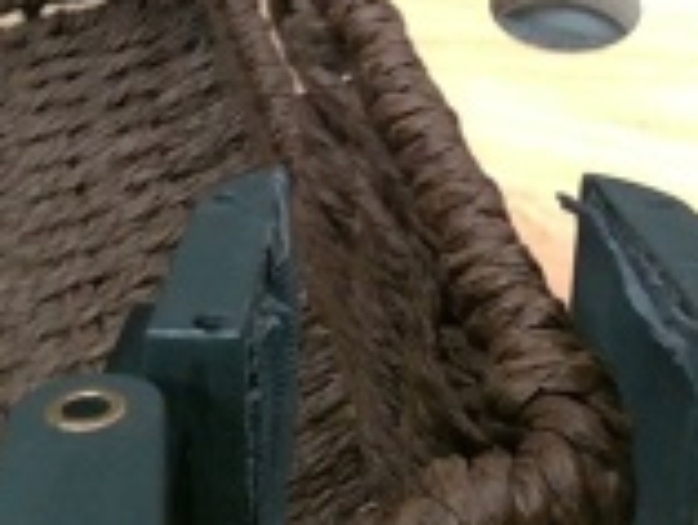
Prompt: Distance to the point at (51, 193) exceeds distance to the point at (95, 398) by how much?
(A) 19 cm (B) 9 cm
Response: A

Prompt: Camera distance of the point at (228, 504)?
(A) 7 cm (B) 2 cm (C) 4 cm
Response: A

Prompt: dist the point at (51, 193) to the point at (95, 398)?
(A) 20 cm (B) 10 cm (C) 40 cm (D) 5 cm
Response: A

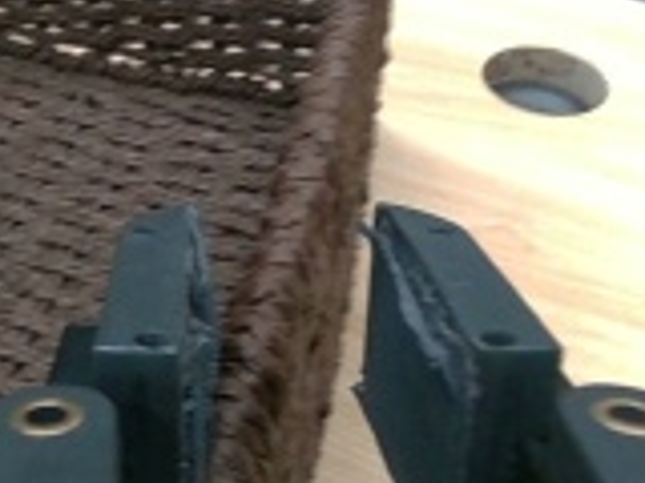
Prompt: Camera distance of the point at (199, 158)?
(A) 21 cm (B) 30 cm
Response: B

Prompt: dist the point at (74, 42) to the point at (14, 360)?
(A) 14 cm (B) 9 cm
Response: A

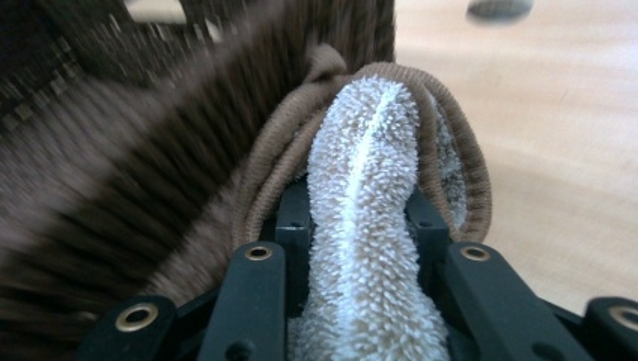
Prompt: Camera distance of the point at (372, 142)?
(A) 23 cm (B) 9 cm (C) 14 cm
Response: B

Prompt: dist the point at (513, 190) to the point at (351, 273)?
(A) 14 cm (B) 9 cm
Response: A

